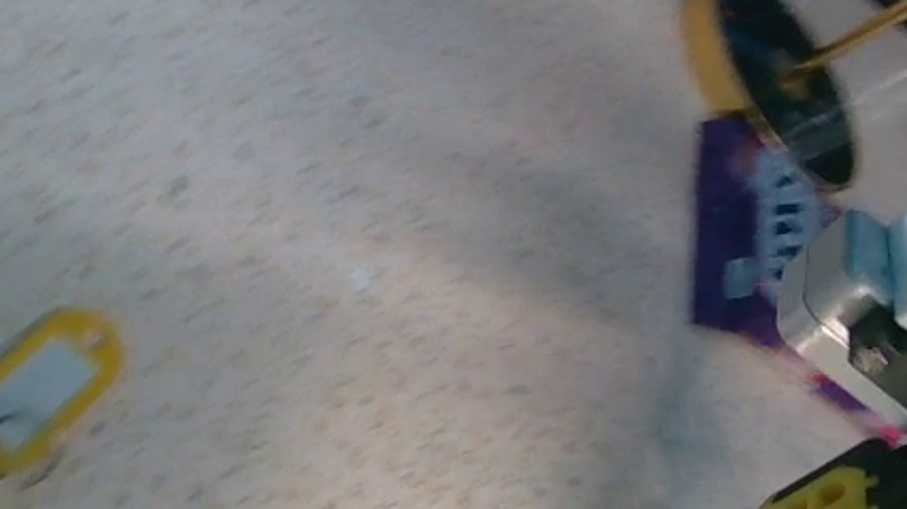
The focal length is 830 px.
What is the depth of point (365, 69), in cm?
30.4
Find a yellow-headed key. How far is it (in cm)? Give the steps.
Location: (37, 390)
Opposite edges: (3, 354), (73, 425)
Span in the image = sqrt((73 - 3)^2 + (425 - 354)^2) = 100 px
Physical span ≈ 2.3 cm
Depth = focal length * physical span / span in the image = 830 * 2.3 / 100 = 19.1 cm
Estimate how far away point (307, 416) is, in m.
0.24
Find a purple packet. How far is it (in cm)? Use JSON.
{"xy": [765, 241], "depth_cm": 40.3}
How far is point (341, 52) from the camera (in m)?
0.30
